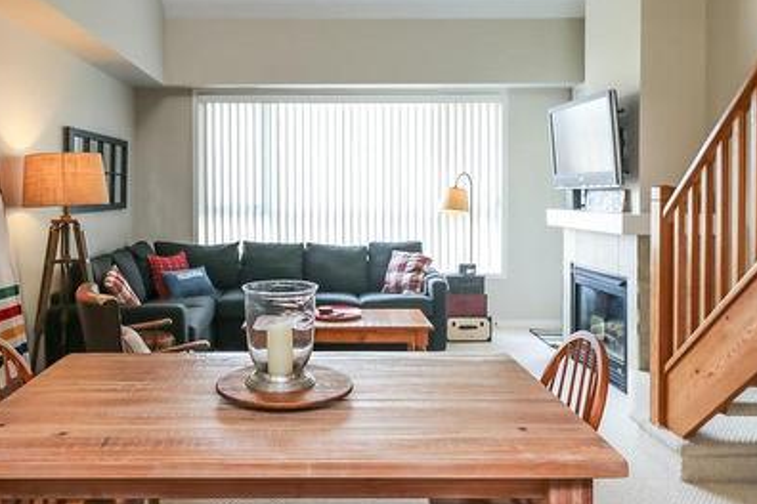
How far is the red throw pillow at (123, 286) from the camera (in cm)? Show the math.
Edge pixels: (110, 267), (138, 305)
Real size ~ 31.8 cm
Size in pixels = sqrt((138 - 110)**2 + (305 - 267)**2) = 47 px
Focal length ~ 600 px
Depth = focal length * real size / size in pixels = 600 * 31.8 / 47 = 406.0 cm
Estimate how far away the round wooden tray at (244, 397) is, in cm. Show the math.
Edge pixels: (216, 391), (353, 386)
Real size ~ 35.6 cm
Size in pixels = sqrt((353 - 216)**2 + (391 - 386)**2) = 137 px
Depth = focal length * real size / size in pixels = 600 * 35.6 / 137 = 155.9 cm
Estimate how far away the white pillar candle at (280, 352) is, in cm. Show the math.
Edge pixels: (280, 319), (281, 377)
Real size ~ 15.5 cm
Size in pixels = sqrt((281 - 280)**2 + (377 - 319)**2) = 58 px
Depth = focal length * real size / size in pixels = 600 * 15.5 / 58 = 160.3 cm
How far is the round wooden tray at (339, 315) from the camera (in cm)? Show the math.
Edge pixels: (316, 313), (362, 315)
Real size ~ 31.5 cm
Size in pixels = sqrt((362 - 316)**2 + (315 - 313)**2) = 46 px
Depth = focal length * real size / size in pixels = 600 * 31.5 / 46 = 410.9 cm
